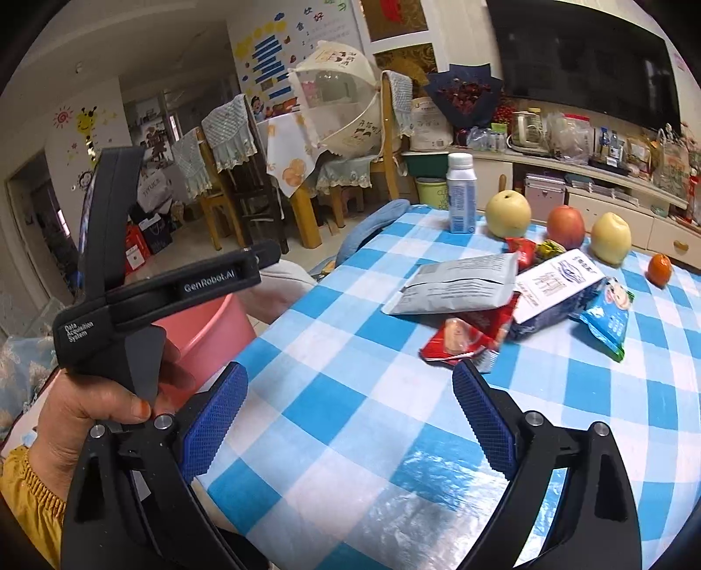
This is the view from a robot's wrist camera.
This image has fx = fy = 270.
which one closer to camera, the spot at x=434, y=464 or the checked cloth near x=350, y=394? The spot at x=434, y=464.
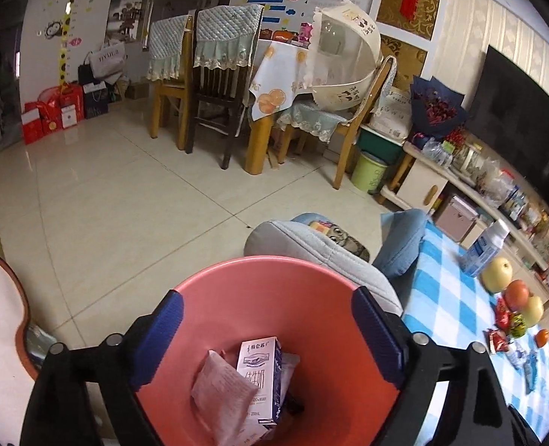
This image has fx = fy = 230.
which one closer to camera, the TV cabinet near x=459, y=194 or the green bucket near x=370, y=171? The TV cabinet.
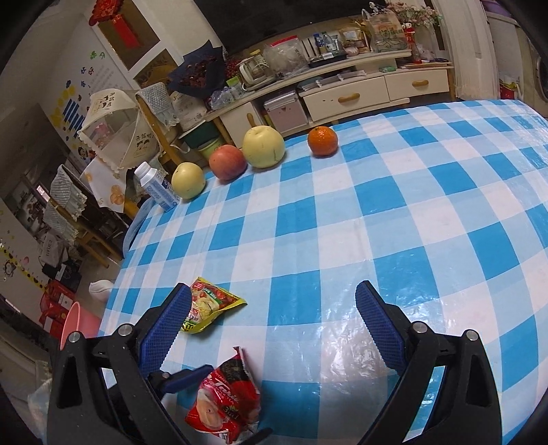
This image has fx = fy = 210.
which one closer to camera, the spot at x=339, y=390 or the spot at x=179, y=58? The spot at x=339, y=390.
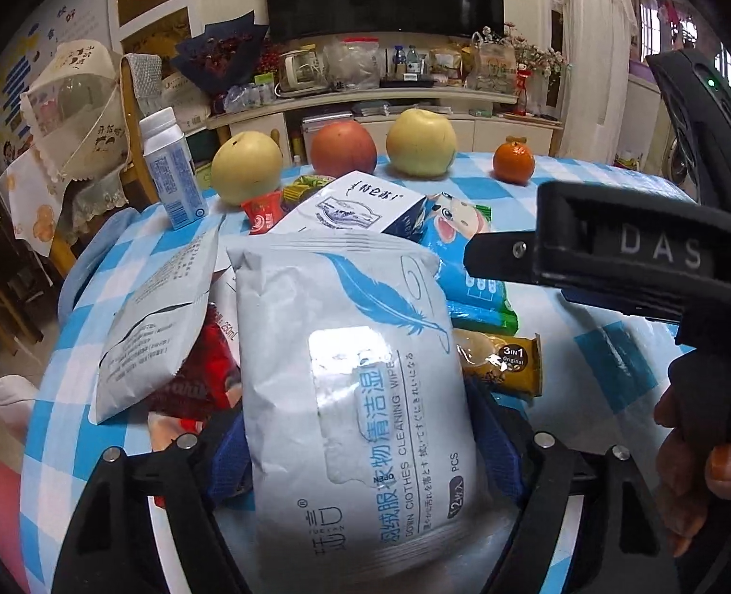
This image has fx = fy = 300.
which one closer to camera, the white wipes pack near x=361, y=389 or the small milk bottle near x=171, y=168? The white wipes pack.
